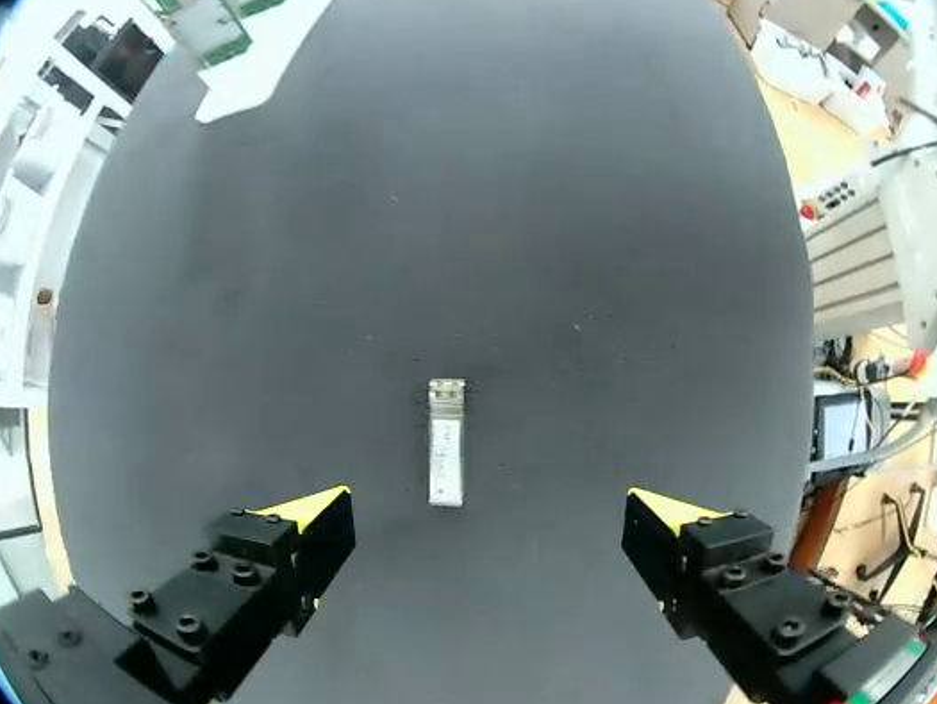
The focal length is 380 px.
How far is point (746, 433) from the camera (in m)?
0.153
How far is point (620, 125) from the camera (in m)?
0.179
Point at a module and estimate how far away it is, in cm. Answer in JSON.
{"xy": [443, 442], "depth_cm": 15.6}
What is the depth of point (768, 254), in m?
0.165
